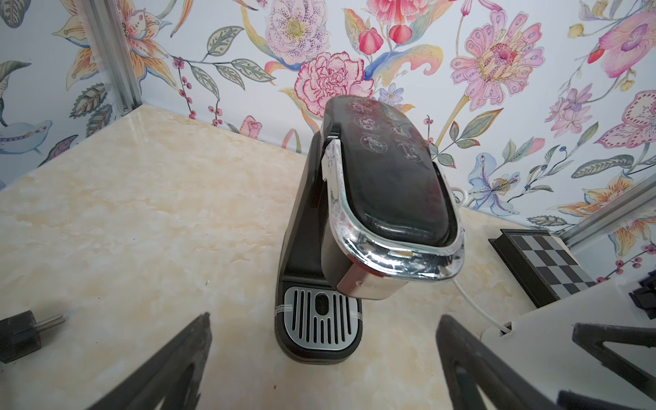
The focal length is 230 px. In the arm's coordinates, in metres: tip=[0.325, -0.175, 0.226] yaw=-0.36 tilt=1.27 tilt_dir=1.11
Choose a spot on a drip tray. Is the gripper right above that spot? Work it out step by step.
Drip tray: pixel (322, 315)
Where the gripper would land: (266, 401)
Offset right in the image ≈ 0.055 m
Offset up in the image ≈ 0.081 m
Image right, in the arm's axes = (cos(yaw), sin(yaw)) = (cos(-0.36), sin(-0.36)) = (0.936, -0.352)
Image up, in the arm's axes = (-sin(yaw), cos(yaw)) = (0.352, 0.936)
Move = offset right × image right + offset up × image up = 0.055 × (0.936, -0.352) + 0.081 × (0.352, 0.936) = (0.080, 0.056) m
Target = tip + move = (0.325, -0.175) + (0.080, 0.056) = (0.405, -0.119) m
Length of the move = √(0.080² + 0.056²) = 0.098 m
Lined up (within 0.02 m)? 0.098 ≥ 0.02, so no
